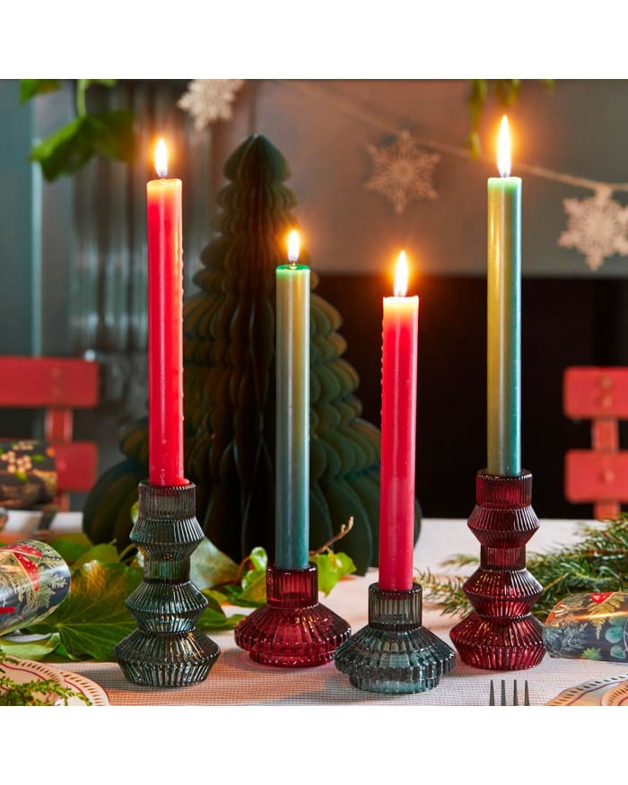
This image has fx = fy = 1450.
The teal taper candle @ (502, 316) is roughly 0.8 inches across.
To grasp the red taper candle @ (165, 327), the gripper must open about 0.8 inches.
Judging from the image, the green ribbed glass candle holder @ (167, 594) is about 5.0 inches long.
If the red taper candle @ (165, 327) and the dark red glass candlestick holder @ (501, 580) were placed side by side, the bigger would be the red taper candle.
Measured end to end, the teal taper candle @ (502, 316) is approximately 9.0 inches.
